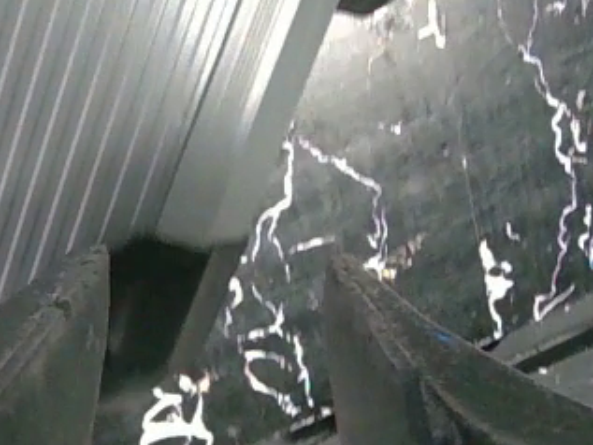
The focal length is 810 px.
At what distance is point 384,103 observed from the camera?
26.8 cm

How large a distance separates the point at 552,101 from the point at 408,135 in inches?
2.17

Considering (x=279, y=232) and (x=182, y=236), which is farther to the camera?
(x=279, y=232)

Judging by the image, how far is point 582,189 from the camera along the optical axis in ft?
1.017

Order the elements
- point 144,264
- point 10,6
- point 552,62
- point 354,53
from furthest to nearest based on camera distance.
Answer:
point 552,62
point 354,53
point 144,264
point 10,6

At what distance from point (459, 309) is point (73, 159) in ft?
0.683

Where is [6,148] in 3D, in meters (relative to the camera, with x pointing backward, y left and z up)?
(-0.134, 0.049, 0.013)

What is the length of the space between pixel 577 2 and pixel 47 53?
0.204 m

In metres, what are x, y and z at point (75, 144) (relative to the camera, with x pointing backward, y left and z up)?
(-0.137, 0.038, 0.013)

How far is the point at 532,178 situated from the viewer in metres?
0.301

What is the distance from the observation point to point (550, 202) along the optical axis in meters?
0.308

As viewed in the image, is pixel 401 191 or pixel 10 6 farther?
pixel 401 191

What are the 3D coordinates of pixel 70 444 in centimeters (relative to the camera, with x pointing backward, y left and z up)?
(-11.3, 3.2, -3.1)

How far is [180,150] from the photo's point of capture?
0.470 feet

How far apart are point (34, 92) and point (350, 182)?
0.158m

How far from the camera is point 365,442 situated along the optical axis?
4.26 inches

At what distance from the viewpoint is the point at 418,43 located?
0.263 metres

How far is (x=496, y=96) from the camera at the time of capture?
0.281m

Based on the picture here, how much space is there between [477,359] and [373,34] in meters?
0.177

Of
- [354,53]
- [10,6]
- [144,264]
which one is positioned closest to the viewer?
[10,6]

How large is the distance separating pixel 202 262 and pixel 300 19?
49mm

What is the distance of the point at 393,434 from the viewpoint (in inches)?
3.64
